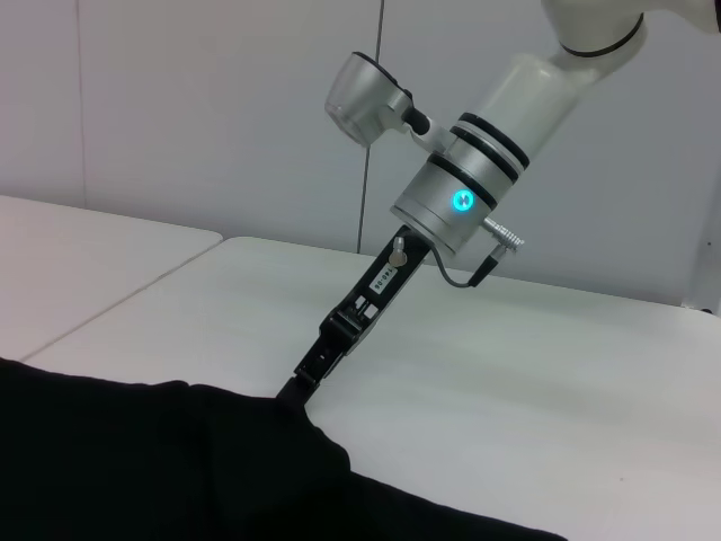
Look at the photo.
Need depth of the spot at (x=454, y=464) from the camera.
44.4 cm.
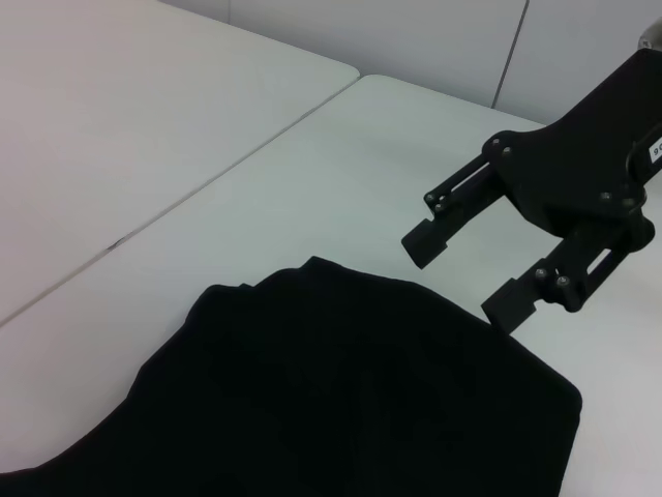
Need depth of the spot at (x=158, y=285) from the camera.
41.9 cm.
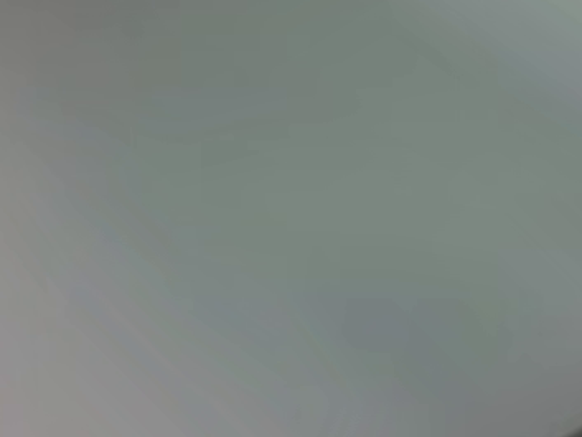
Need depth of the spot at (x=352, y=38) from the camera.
63.1 cm.
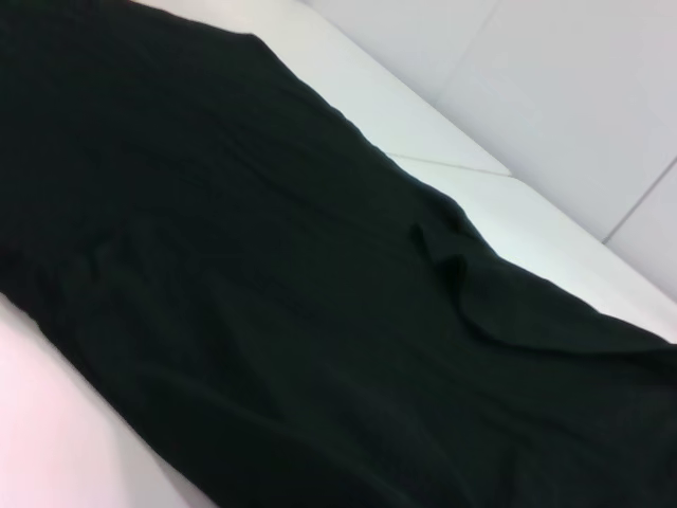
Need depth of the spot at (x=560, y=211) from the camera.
97.3 cm.
